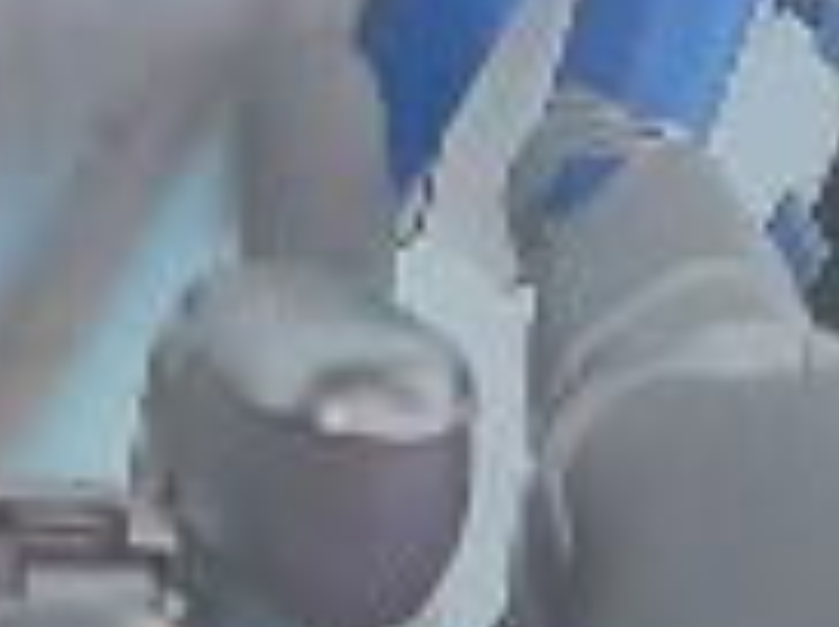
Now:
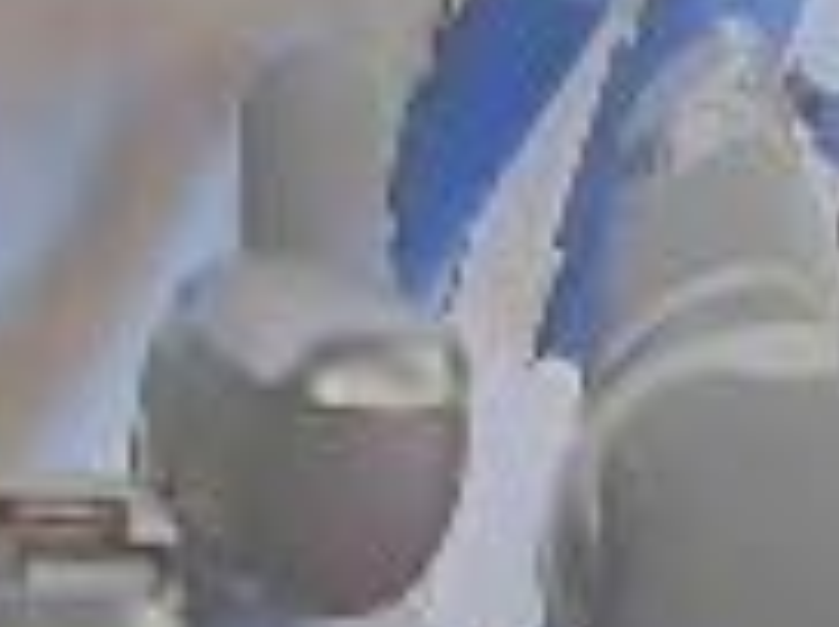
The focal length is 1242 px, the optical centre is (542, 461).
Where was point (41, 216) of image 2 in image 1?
out of view
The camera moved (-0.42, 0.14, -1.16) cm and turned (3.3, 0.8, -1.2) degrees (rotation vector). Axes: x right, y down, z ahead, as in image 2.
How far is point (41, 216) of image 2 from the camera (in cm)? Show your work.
Same point in image 1: out of view, so can't triangulate
Depth by eye ≈ 11.7 cm
